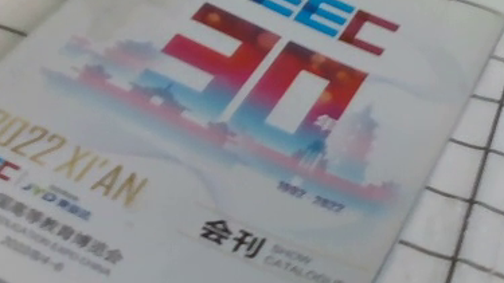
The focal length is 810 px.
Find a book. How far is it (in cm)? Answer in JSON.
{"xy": [184, 176], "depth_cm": 39.0}
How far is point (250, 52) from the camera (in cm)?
44.7
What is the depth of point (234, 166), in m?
0.396
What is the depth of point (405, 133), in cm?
43.0
